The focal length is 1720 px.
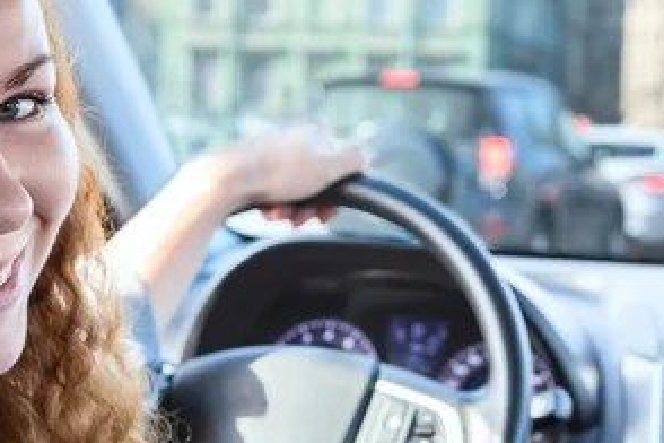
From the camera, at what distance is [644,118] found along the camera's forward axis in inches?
1449

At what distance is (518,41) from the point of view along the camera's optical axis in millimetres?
35709

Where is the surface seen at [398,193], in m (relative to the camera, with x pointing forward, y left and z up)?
(2.71, -0.10, 0.04)

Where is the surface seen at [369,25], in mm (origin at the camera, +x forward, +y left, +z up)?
(33293, -717, 3766)

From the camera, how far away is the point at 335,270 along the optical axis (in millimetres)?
3570

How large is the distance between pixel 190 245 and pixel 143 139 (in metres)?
0.66

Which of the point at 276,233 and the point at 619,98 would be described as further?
the point at 619,98

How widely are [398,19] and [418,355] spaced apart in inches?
1200

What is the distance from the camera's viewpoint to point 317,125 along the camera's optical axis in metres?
2.75

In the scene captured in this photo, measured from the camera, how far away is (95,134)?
324cm

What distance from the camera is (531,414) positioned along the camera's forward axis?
2.95 m

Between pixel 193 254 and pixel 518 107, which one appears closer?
pixel 193 254

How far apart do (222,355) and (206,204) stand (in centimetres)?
30

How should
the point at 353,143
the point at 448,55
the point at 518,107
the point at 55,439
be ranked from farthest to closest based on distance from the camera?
the point at 448,55 > the point at 518,107 > the point at 353,143 > the point at 55,439

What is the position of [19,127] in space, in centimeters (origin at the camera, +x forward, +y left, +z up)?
(165, 30, 9)

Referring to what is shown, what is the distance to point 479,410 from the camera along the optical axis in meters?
2.74

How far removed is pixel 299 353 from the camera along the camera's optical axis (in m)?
2.86

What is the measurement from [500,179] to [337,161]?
466 inches

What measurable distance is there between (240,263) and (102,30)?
53 cm

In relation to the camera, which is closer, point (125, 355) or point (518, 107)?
point (125, 355)

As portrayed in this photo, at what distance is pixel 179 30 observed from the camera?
99.4 feet

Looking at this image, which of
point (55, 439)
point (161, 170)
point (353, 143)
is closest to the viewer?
point (55, 439)

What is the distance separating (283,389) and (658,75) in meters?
35.5
